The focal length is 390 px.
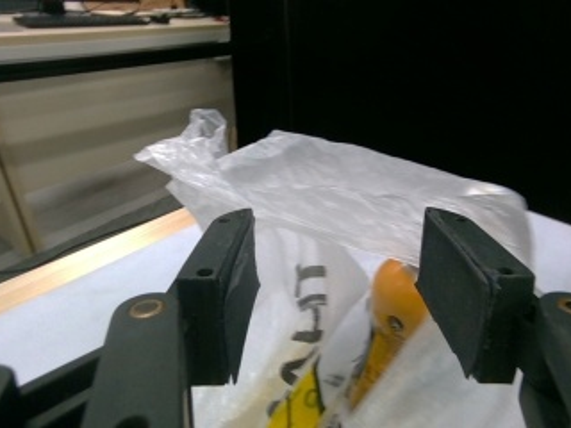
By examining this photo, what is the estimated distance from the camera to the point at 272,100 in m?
1.61

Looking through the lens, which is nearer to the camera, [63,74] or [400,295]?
[400,295]

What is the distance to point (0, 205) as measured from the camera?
1356 millimetres

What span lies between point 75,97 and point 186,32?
20.55 inches

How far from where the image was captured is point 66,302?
0.37 m

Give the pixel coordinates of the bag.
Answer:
(343, 195)

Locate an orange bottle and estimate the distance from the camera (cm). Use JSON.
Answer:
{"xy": [386, 309], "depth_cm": 21.7}

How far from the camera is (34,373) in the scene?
31.0cm

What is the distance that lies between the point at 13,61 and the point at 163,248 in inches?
29.23

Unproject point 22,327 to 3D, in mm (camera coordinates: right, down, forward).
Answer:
(-231, 100, 348)

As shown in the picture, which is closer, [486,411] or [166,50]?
[486,411]

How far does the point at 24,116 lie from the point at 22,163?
0.16 m

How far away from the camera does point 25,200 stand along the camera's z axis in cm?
140.6

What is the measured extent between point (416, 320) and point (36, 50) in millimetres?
1131

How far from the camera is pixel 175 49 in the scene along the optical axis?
45.74 inches

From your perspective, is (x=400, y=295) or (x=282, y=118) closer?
(x=400, y=295)

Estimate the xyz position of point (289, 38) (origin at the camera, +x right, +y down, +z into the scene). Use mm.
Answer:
(19, -667, 1467)

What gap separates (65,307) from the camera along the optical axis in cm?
36.8

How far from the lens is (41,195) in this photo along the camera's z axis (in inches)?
65.85
